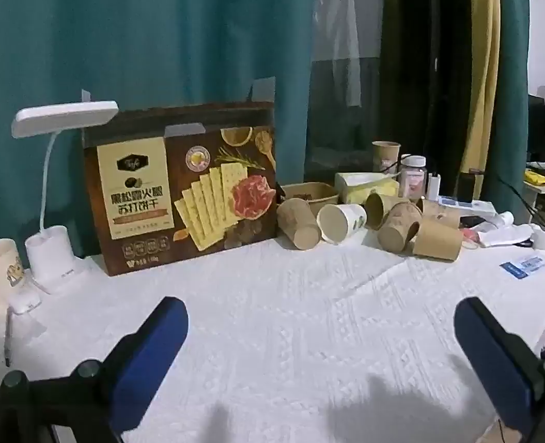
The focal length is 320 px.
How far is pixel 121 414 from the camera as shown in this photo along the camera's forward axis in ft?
0.205

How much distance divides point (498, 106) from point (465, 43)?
0.294 metres

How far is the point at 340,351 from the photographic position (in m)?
0.347

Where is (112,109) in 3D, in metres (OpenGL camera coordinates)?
(-0.229, 0.150, -0.385)

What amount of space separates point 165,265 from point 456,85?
1232mm

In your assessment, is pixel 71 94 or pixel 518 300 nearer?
pixel 518 300

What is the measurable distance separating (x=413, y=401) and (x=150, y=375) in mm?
290

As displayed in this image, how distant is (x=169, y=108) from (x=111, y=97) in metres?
0.156

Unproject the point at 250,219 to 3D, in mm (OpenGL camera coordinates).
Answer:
(-42, 4, -600)

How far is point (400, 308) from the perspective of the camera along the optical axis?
0.408 m

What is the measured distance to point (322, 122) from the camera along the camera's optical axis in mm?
1507

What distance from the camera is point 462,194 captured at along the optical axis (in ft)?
2.261

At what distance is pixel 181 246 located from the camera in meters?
0.551

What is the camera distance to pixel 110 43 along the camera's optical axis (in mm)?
464

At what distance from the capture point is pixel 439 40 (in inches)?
40.51

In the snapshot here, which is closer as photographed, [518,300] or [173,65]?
[518,300]

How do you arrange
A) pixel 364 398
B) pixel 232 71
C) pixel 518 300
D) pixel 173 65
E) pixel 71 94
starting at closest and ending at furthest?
pixel 364 398
pixel 518 300
pixel 71 94
pixel 173 65
pixel 232 71

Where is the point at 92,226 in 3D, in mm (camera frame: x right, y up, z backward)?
(-381, -15, -589)

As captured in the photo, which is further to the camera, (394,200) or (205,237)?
(394,200)

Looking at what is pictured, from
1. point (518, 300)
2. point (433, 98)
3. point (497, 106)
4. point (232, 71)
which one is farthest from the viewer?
point (433, 98)

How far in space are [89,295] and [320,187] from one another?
1.844 ft

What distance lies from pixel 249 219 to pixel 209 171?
124mm

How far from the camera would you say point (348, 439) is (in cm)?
23.7
